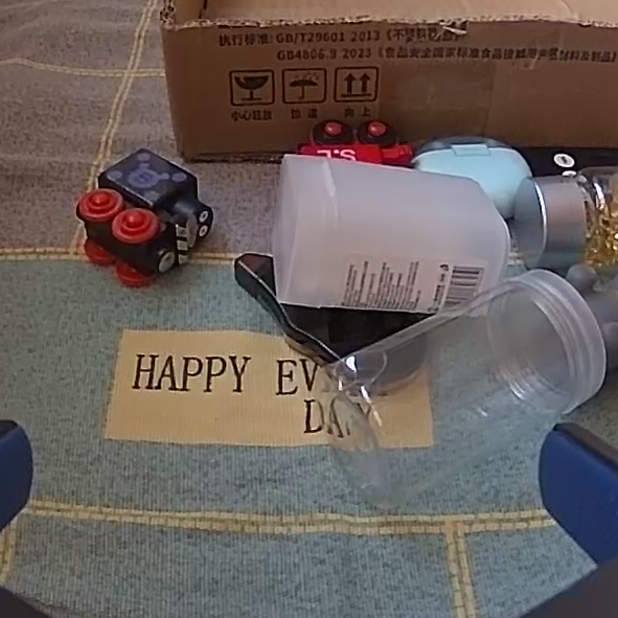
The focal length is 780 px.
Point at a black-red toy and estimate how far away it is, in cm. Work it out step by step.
Position in the image: (147, 219)
Edge pixels: (104, 265), (182, 169)
Size in the image = √((182 − 104)² + (265 − 169)²) = 124 px
Actual size ≈ 5.4 cm
Depth = focal length × actual size / size in the image = 780 × 5.4 / 124 = 34.0 cm
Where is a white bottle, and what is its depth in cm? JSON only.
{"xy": [386, 237], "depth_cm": 27.6}
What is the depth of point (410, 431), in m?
0.276
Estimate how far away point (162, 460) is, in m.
0.268
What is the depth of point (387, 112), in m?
0.369
